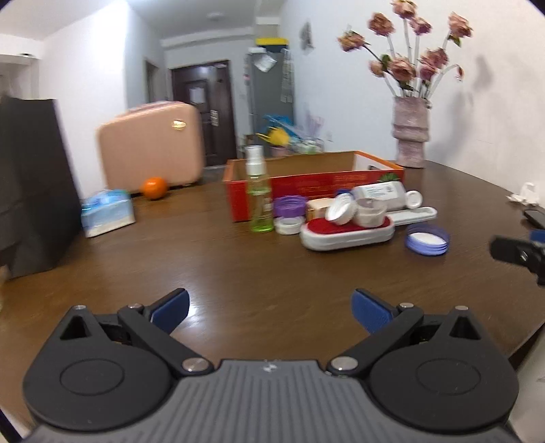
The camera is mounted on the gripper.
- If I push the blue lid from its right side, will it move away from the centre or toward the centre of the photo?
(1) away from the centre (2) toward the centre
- 2
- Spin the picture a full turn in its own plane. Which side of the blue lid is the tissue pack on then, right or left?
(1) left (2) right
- 1
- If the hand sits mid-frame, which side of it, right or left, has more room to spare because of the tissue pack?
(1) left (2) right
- 2
